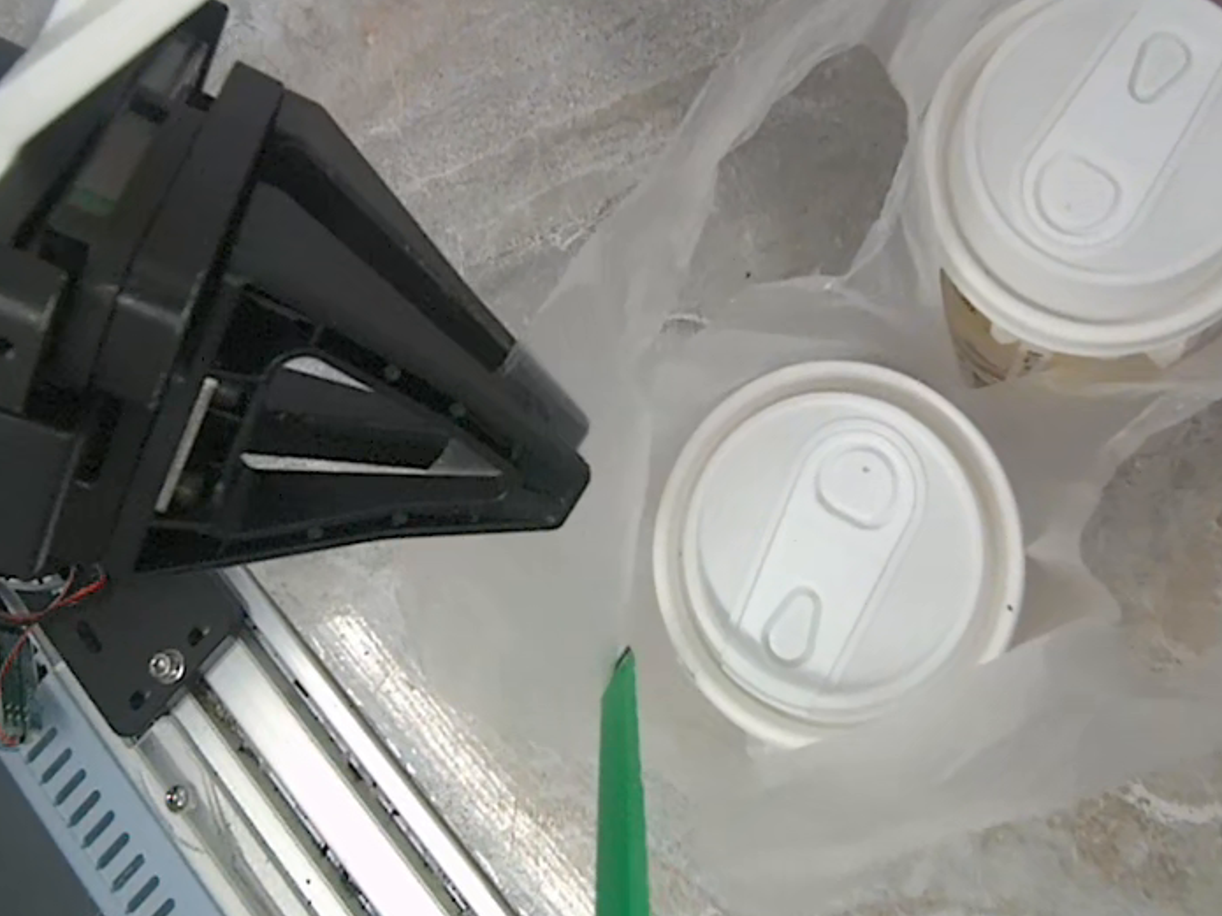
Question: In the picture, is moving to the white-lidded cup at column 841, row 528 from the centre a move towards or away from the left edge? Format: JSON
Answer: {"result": "away from"}

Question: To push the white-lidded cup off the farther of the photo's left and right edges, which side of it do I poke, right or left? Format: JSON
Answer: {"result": "right"}

